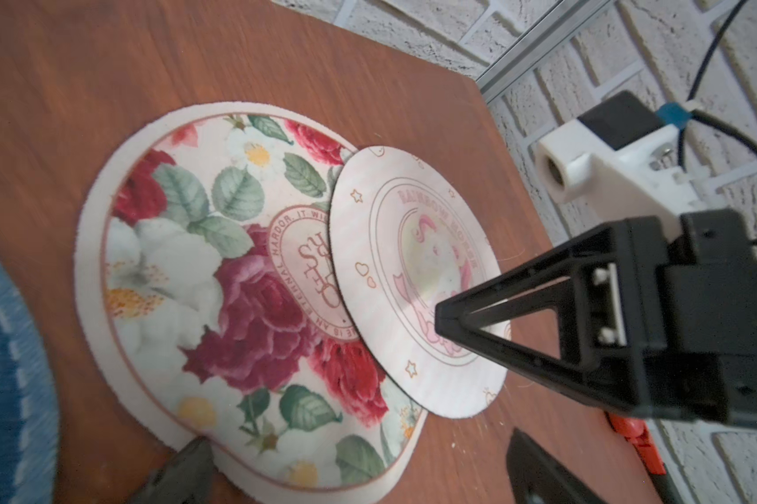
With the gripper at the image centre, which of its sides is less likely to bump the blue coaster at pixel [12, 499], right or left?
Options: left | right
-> right
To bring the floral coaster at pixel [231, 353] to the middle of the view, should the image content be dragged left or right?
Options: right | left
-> right
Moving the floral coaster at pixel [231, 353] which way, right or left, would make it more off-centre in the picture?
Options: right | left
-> left
